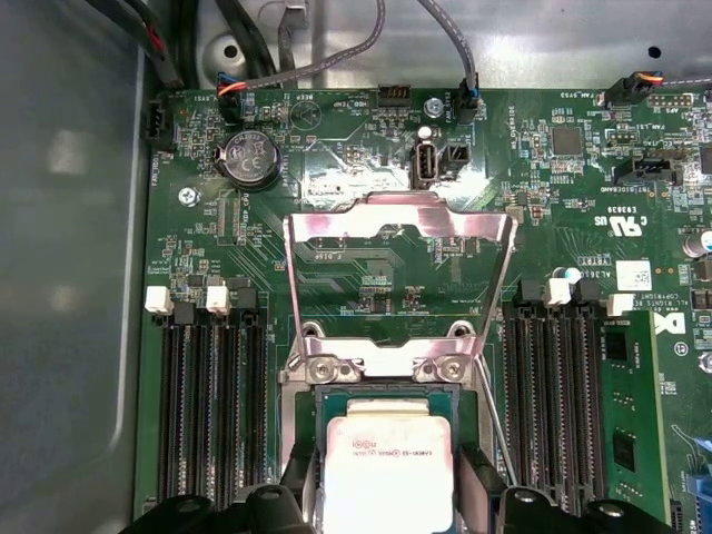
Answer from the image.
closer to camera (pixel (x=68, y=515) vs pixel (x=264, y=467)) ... Pixel (x=68, y=515)
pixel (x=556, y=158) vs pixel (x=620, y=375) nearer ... Pixel (x=620, y=375)
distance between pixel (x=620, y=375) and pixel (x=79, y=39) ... 200 mm
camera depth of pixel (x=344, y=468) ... 148 mm
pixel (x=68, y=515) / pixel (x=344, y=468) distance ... 82 mm
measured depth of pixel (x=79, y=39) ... 131 mm
